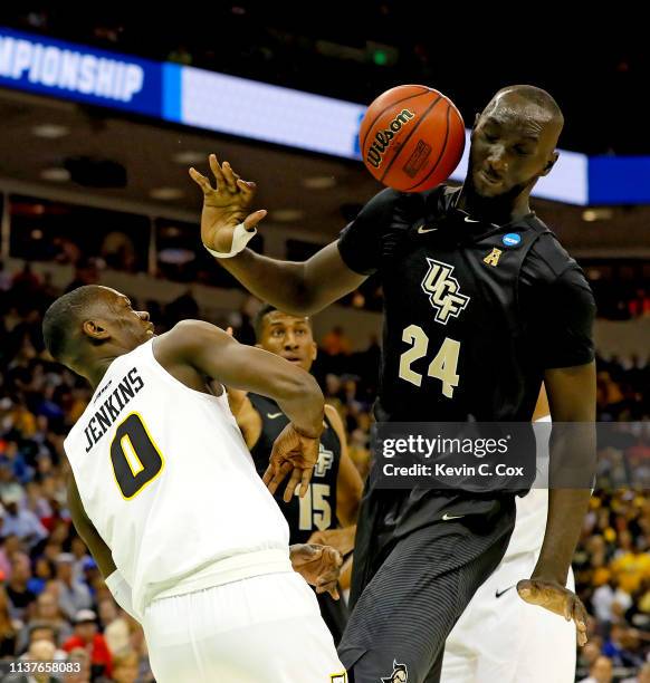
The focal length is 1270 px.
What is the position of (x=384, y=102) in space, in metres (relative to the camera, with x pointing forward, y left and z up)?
(3.84, -0.18, 0.72)

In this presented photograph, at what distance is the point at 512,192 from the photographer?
11.5 feet

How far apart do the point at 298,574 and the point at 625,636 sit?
970 cm

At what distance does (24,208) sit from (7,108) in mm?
3124

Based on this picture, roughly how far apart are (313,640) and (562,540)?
715 millimetres

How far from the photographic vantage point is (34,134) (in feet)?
54.2

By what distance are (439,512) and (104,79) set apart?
1210cm

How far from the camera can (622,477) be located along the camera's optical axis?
15.5 m

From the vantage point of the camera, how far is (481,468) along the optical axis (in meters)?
3.45

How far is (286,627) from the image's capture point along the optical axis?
125 inches

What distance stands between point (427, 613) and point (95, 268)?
15.1 m

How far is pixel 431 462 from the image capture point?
3426 mm

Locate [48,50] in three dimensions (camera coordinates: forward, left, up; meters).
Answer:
(14.09, 3.06, 3.22)

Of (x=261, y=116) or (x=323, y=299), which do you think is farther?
(x=261, y=116)

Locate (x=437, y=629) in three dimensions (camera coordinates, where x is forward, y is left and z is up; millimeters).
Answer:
(3219, -284, -730)

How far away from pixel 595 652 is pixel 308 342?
282 inches

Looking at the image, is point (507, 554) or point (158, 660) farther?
point (507, 554)

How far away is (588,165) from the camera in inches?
752

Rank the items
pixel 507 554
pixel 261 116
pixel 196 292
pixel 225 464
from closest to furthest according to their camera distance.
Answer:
1. pixel 225 464
2. pixel 507 554
3. pixel 261 116
4. pixel 196 292

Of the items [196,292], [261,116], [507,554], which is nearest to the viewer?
[507,554]

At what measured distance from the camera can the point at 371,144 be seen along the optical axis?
148 inches

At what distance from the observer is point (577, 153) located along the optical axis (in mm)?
19219
